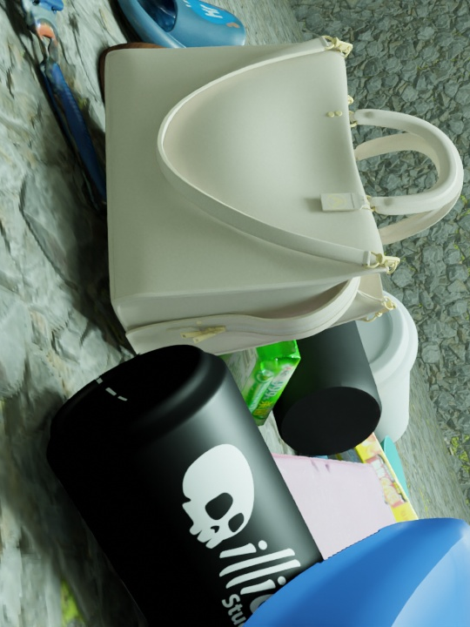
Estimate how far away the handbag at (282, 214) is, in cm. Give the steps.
Edge pixels: (106, 189), (462, 189)
Actual size ≈ 20.7 cm
Size in pixels = 462 - 106 = 356 px
Focal length ≈ 800 px
Distance = focal length * actual size / size in pixels = 800 * 20.7 / 356 = 46.5 cm
